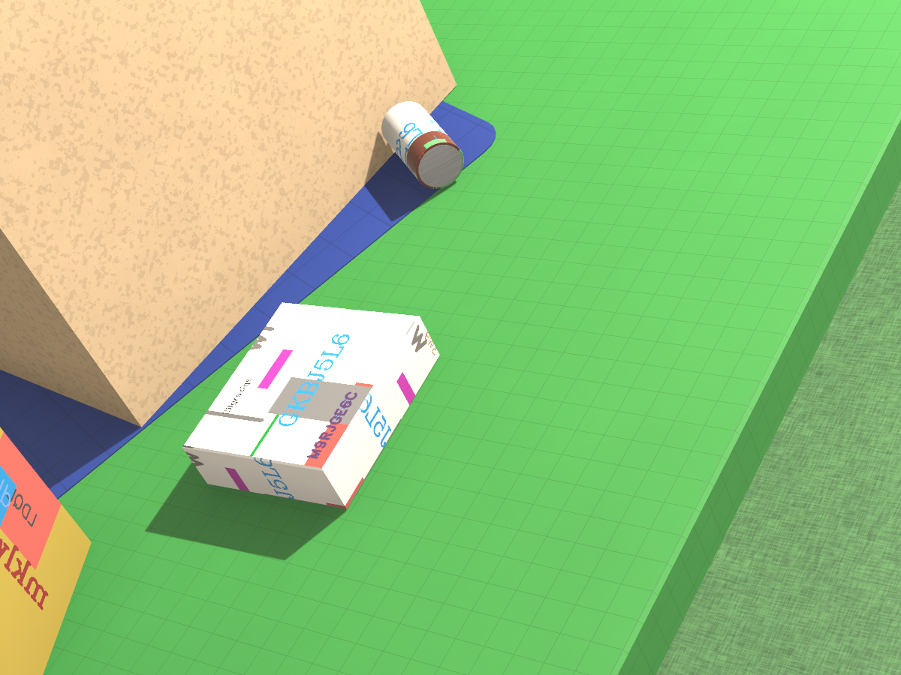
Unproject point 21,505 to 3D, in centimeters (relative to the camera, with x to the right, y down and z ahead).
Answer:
(-18.1, 7.1, 71.0)

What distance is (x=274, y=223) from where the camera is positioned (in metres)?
0.84

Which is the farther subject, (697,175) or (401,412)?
(697,175)

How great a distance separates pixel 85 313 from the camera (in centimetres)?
76.2

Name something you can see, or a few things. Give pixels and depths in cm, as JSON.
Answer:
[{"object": "box", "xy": [313, 403], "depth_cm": 72.7}]

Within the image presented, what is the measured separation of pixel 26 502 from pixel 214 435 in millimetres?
84

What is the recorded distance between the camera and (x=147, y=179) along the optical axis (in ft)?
2.53

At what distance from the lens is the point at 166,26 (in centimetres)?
76.0

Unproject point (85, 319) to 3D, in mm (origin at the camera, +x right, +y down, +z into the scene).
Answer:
(-165, -8, 763)

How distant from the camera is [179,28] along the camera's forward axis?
30.15 inches

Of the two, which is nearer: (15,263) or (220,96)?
(15,263)

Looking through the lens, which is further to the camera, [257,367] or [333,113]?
[333,113]

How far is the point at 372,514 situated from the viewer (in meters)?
0.71

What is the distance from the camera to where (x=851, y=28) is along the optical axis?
0.82m

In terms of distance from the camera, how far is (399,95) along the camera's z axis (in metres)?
0.88

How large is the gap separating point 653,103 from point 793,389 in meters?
0.20

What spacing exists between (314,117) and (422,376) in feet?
0.54

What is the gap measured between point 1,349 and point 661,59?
36.6 centimetres
